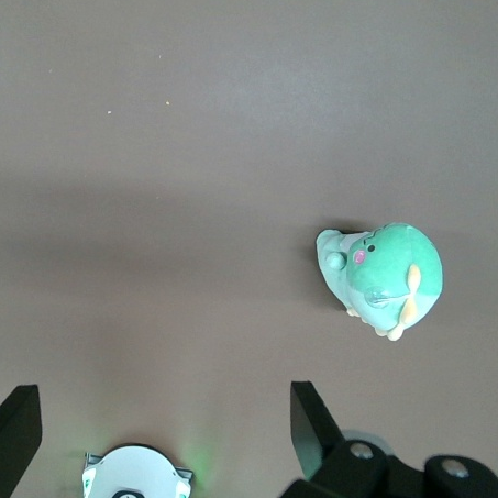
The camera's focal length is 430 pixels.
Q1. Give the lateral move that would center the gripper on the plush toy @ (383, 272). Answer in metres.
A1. 0.219 m right, roughly.

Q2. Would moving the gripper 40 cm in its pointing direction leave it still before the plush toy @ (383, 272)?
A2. no

